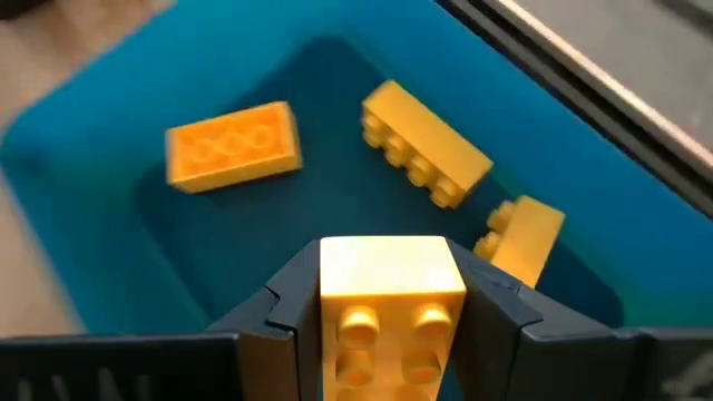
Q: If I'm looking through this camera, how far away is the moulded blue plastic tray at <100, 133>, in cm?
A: I'd estimate 18.9 centimetres.
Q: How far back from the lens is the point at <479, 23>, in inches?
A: 8.4 inches.
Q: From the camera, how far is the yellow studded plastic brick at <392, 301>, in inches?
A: Close to 3.0 inches.
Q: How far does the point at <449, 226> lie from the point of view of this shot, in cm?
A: Looks like 19.4 centimetres.
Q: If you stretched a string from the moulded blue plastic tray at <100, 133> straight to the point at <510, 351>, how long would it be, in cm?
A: 21.3 centimetres
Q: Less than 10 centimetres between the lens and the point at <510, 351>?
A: yes
